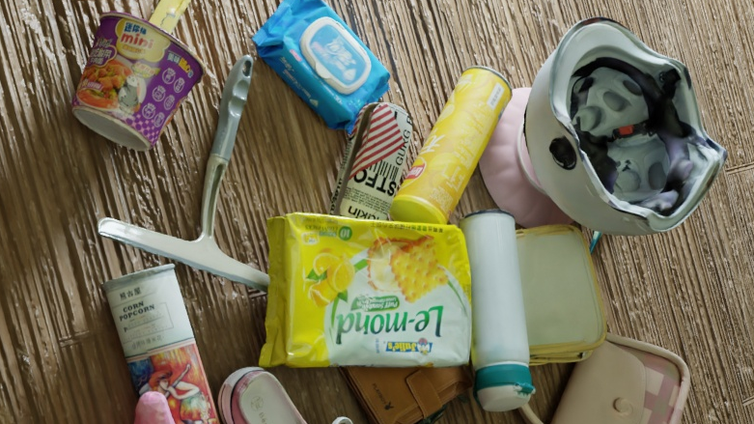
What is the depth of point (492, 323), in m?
0.968
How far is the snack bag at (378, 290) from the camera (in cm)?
94.3
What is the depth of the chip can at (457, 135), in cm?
105.0
